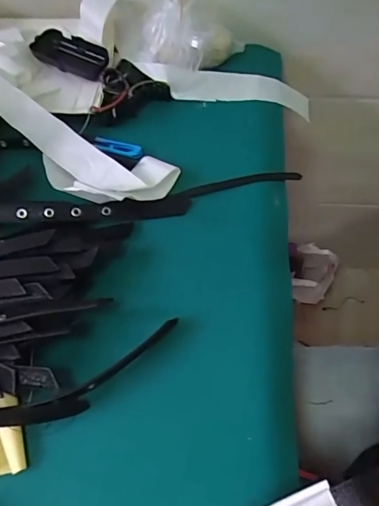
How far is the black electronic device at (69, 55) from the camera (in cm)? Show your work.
Edges: (33, 41), (107, 66)
True size ≈ 10.8 cm
Apparent size = √((107 - 33)² + (66 - 41)²) = 78 px
Focal length ≈ 430 px
Distance from the camera = focal length · true size / apparent size = 430 · 10.8 / 78 = 59.5 cm
